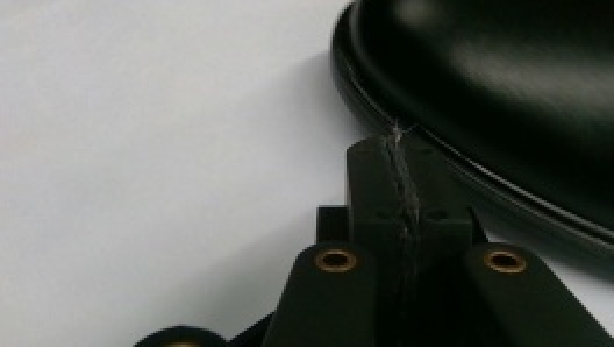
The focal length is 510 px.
Of point (x=29, y=275) and point (x=598, y=47), the one in front from the camera's view is point (x=598, y=47).
The camera's distance to point (x=212, y=313) comes out to 157 mm.
Along the camera's viewing axis, point (x=52, y=222) is 176 mm out.
Along the camera's viewing axis, point (x=310, y=101) is 192 mm out.
In camera coordinates, point (x=166, y=159) has a depth of 184 mm.
